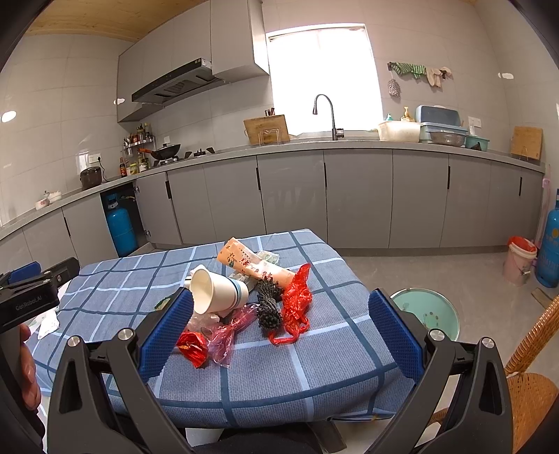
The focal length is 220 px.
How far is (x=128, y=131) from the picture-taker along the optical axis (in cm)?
194.6

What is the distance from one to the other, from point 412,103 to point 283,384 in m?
2.032

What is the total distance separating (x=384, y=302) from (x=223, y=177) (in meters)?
1.485

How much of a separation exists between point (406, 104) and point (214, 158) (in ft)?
5.348

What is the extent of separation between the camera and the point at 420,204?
1161 millimetres

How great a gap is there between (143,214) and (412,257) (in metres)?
2.353

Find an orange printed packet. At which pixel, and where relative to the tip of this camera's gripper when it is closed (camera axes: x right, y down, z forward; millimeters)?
[251, 262], offset (-60, 31, 309)

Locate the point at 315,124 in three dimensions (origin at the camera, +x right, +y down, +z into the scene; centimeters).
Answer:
(30.0, -89.1, 166.5)

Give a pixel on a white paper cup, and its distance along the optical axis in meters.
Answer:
[218, 292], 0.305 meters

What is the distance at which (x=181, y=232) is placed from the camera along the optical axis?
1.752 m

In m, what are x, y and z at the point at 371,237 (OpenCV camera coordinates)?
(0.606, 0.050, 1.339)

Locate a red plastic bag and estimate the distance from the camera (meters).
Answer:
(297, 304), 0.345 meters

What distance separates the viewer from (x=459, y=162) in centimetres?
97.1

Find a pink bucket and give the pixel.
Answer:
(520,260)

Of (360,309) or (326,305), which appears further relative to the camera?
(326,305)

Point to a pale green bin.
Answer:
(430, 312)

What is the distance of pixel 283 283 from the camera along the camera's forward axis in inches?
16.30

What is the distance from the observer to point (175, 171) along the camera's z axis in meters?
1.534

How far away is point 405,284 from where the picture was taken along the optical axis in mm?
1078

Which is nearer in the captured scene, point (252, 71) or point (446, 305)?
point (446, 305)

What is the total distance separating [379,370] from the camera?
0.738 ft

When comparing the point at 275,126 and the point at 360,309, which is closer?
the point at 360,309
